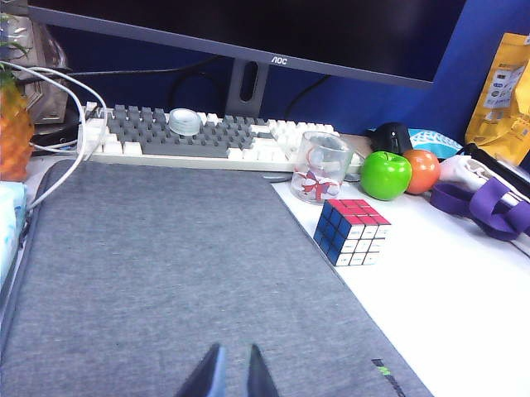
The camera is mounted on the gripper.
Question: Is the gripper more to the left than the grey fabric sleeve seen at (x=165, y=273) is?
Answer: no

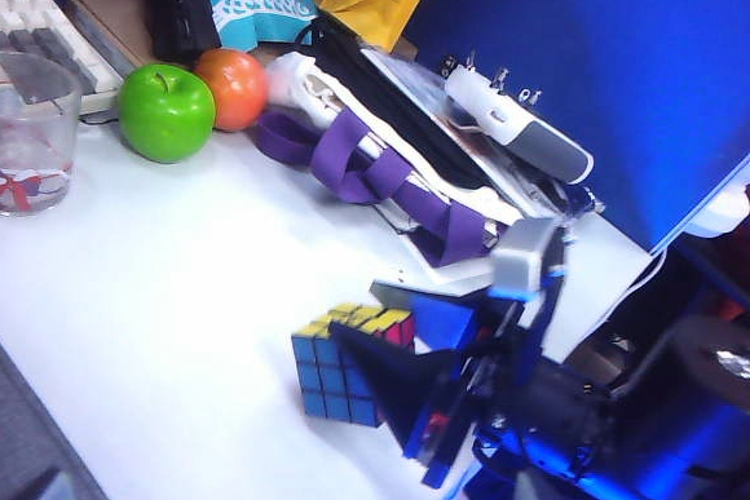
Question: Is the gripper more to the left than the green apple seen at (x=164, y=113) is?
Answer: no

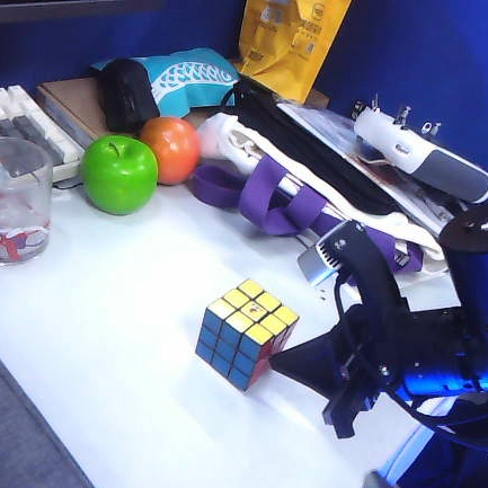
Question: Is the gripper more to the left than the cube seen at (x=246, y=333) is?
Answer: yes

